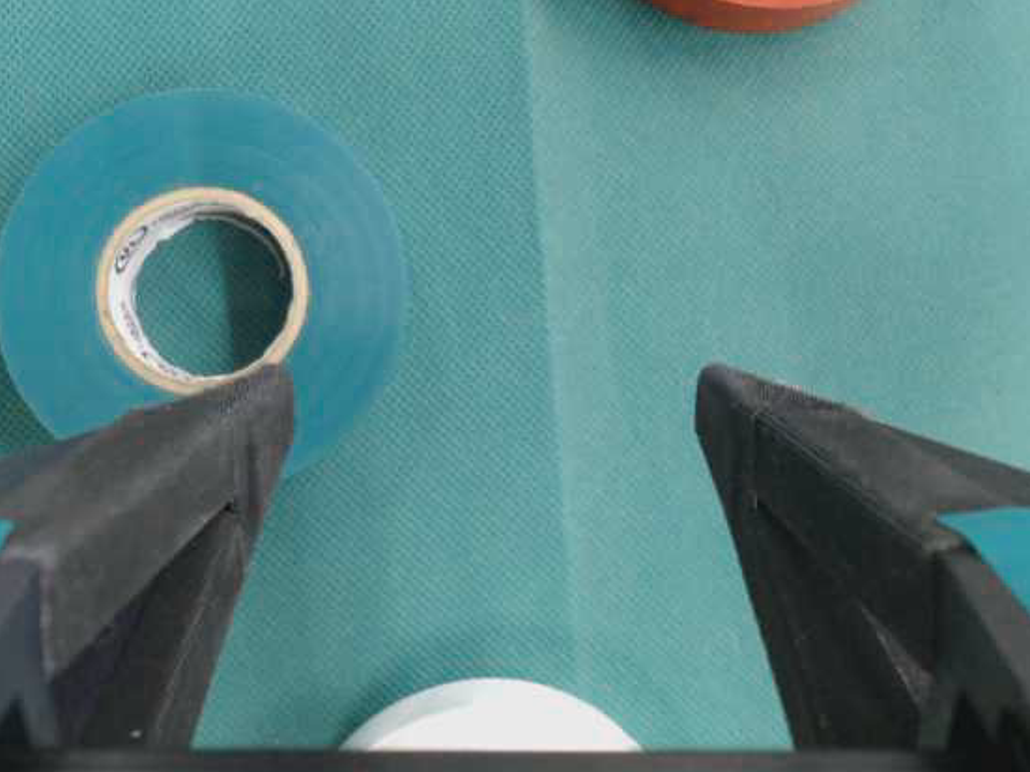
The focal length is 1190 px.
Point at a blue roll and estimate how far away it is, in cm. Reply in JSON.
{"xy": [171, 159], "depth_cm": 20.8}
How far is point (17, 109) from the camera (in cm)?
22.4
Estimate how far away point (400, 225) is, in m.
0.228
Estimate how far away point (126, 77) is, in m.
0.225
